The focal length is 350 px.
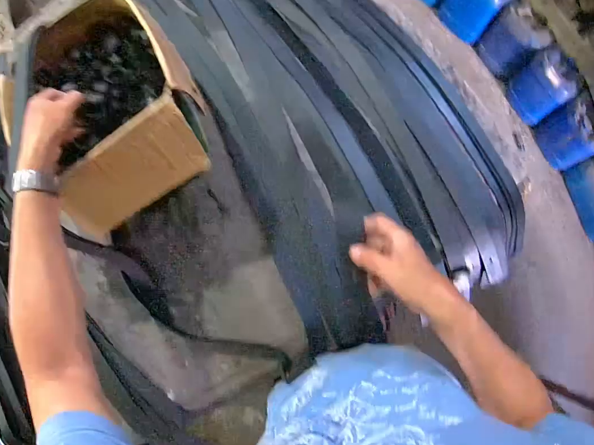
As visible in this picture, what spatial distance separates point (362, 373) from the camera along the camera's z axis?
1.255ft

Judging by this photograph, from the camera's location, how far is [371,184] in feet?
1.98

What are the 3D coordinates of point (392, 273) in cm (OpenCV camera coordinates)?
(10.5, 5.5, 37.0)

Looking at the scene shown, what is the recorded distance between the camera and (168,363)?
0.58 metres

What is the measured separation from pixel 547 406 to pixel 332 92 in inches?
24.26

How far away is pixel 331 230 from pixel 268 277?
134 millimetres

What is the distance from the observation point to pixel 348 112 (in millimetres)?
625

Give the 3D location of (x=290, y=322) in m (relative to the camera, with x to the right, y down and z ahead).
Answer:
(-0.009, 0.167, 0.567)

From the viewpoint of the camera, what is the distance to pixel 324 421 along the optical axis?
0.28 meters

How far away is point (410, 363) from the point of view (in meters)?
0.39

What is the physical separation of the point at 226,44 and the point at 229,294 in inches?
20.08

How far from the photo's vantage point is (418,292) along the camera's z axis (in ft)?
1.18

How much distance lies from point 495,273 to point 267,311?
1.487 feet

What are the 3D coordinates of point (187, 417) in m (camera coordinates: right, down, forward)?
(-0.198, 0.362, 0.550)

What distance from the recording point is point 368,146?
0.62 m

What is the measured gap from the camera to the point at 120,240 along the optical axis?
62.1cm

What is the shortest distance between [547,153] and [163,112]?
70.78 inches
